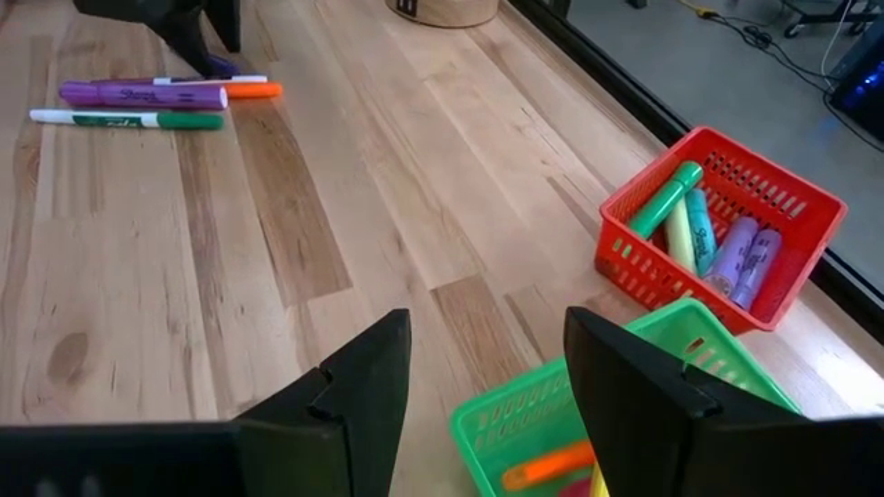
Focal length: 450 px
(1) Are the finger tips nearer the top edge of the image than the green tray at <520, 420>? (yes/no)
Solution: Yes
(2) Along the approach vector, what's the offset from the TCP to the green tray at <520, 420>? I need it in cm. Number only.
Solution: 8.2
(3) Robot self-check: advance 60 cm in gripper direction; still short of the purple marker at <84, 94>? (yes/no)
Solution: No
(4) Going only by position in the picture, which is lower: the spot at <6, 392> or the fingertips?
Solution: The spot at <6, 392>
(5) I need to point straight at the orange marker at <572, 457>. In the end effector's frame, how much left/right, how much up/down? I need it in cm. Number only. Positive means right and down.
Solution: (4.9, 11.6)
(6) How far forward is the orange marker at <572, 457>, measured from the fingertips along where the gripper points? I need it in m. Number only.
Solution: 0.072
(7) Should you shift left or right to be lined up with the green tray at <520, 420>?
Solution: right
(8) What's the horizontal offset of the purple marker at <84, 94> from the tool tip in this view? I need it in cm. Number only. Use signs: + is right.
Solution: -29.9
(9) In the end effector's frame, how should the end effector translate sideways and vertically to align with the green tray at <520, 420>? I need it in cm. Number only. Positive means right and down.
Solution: (2.5, 10.2)
